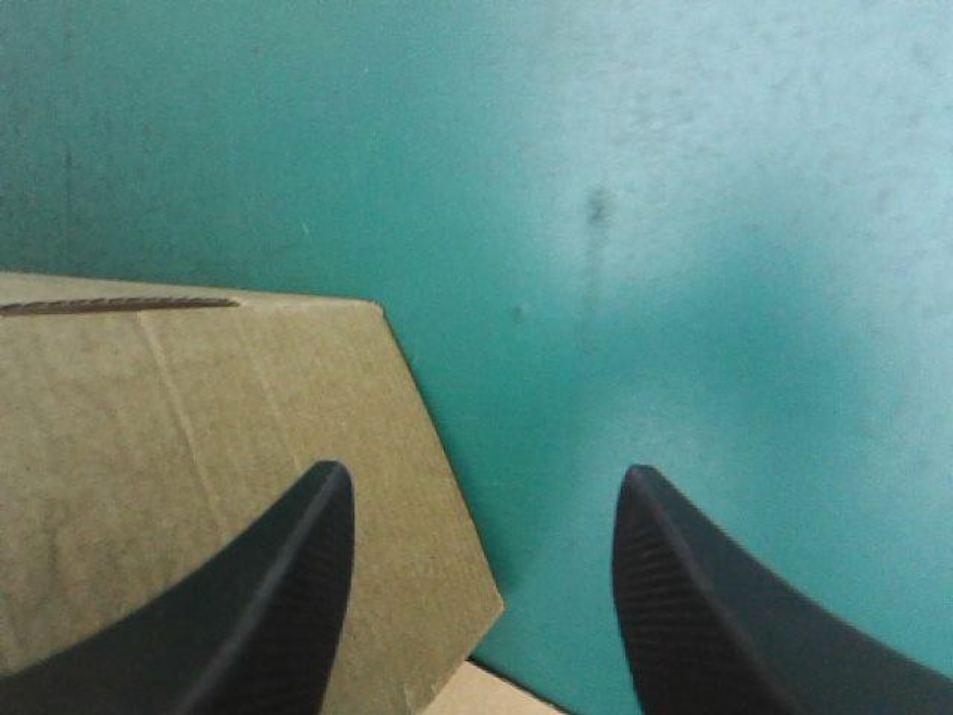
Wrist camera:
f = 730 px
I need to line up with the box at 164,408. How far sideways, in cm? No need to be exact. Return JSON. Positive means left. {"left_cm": 6}
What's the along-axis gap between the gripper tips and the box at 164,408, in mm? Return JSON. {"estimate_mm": 20}
